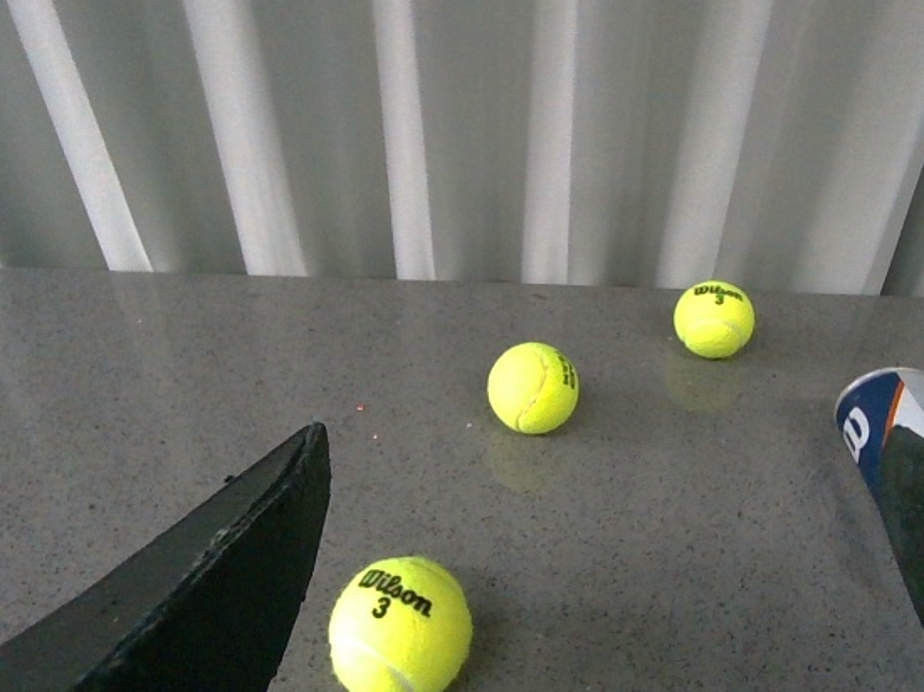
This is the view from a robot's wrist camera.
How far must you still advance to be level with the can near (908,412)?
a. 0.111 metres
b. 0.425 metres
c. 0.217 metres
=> c.
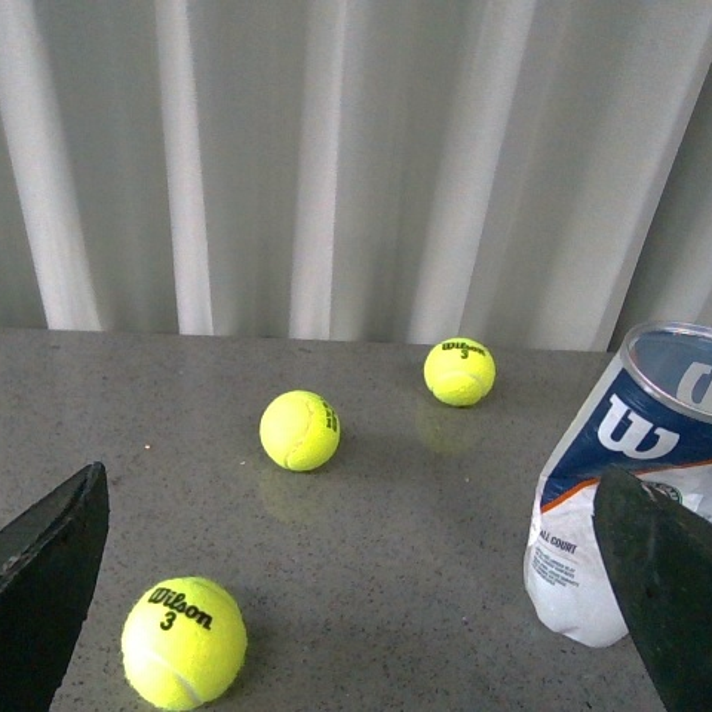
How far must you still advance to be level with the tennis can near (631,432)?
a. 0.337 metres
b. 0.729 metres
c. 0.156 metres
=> c.
